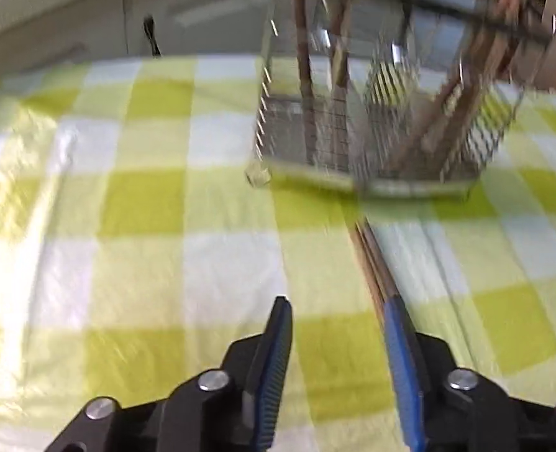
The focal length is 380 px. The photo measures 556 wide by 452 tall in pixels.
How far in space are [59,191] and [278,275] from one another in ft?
0.541

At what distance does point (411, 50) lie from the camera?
6.16 inches

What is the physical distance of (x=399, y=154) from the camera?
0.228 m

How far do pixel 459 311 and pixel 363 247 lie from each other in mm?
72

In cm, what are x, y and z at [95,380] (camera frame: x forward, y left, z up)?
(17.0, 9.6, -7.8)

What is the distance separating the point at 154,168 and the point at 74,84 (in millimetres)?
158

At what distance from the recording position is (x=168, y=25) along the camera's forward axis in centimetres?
50.4

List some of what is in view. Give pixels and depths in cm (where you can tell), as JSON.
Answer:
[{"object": "metal wire utensil rack", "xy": [377, 129]}, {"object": "green-checked tablecloth", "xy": [91, 240], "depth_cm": 21.9}]

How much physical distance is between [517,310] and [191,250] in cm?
21.1

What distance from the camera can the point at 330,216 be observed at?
246 millimetres

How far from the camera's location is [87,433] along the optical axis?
0.207 ft

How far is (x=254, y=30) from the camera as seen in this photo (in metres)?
0.647

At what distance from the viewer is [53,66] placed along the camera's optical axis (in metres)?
0.402

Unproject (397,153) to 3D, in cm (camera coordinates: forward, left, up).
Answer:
(22.7, -7.4, 4.5)

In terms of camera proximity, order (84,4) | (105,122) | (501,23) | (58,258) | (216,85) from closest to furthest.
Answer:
(501,23) → (58,258) → (105,122) → (216,85) → (84,4)

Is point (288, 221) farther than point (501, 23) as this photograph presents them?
Yes

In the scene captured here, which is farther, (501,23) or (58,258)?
(58,258)

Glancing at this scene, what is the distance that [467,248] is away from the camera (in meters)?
0.240
